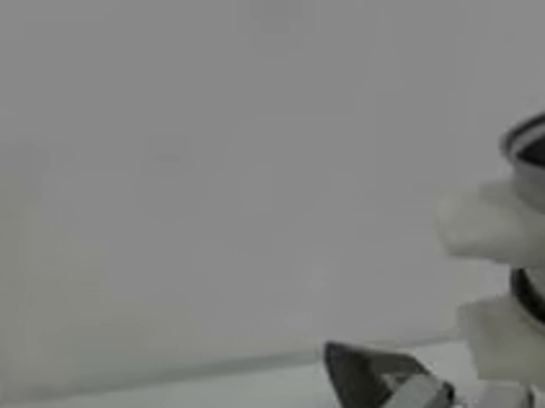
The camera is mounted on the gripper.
distance the spot at pixel (81, 153) to the spot at pixel (189, 63) (cm) = 12.0
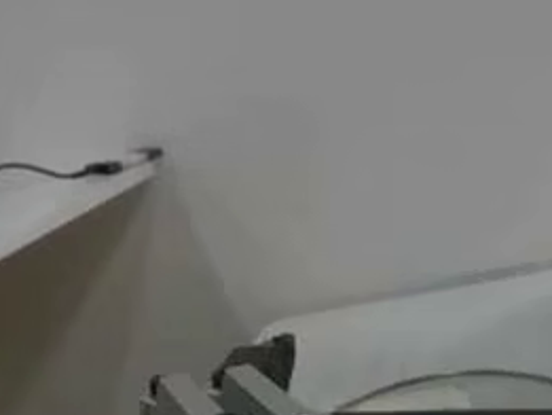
distance the spot at pixel (335, 43) to the spot at pixel (493, 392) (cm) = 38.4
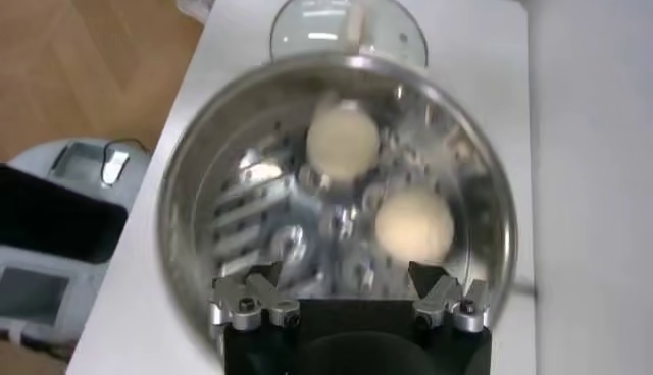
distance the spot at pixel (165, 209) to the steamer at (194, 193) (cm) = 6.3
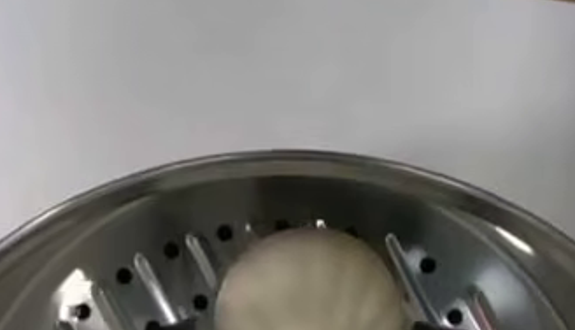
distance the spot at pixel (60, 223) to the spot at pixel (51, 72) (cm) = 24.4
